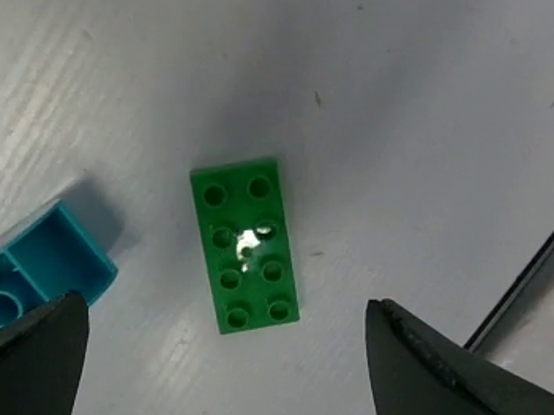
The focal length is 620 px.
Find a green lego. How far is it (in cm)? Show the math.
Position in the image: (239, 198)
Endpoints: (233, 165), (260, 327)
Size in pixels = sqrt((260 - 233)**2 + (327 - 165)**2) = 164 px
Physical size ~ 6.3 cm
Distance = focal length * physical size / size in pixels = 620 * 6.3 / 164 = 23.8 cm
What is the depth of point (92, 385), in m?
0.250
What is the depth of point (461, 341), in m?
0.256
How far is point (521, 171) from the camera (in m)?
0.236
